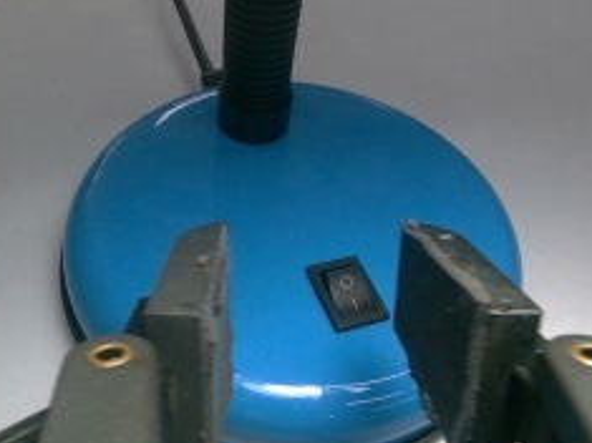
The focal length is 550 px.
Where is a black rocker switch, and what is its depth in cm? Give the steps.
Pixel: (348, 298)
Edge pixels: (331, 262), (363, 325)
Span in the image = √((363 - 331)² + (325 - 262)²) = 71 px
Actual span ≈ 2.0 cm
Distance = focal length × actual span / span in the image = 550 × 2.0 / 71 = 15.5 cm
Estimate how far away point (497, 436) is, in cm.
7.8
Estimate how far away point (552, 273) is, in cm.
18.8
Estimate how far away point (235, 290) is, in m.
0.145
